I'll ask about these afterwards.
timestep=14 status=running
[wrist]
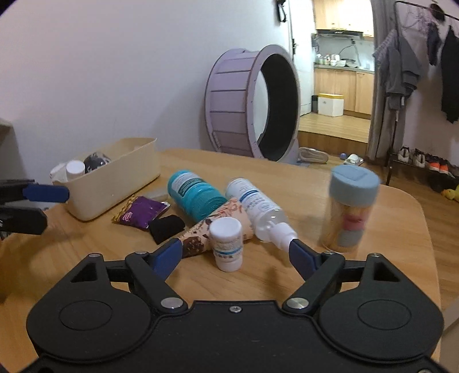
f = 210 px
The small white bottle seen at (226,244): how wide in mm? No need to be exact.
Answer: 27mm.
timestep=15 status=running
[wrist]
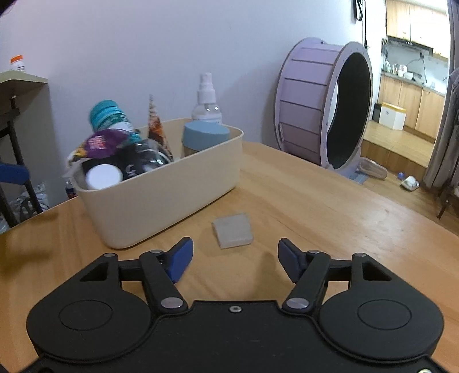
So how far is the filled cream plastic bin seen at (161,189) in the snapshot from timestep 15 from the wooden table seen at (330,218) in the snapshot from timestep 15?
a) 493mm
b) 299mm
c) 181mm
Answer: c) 181mm
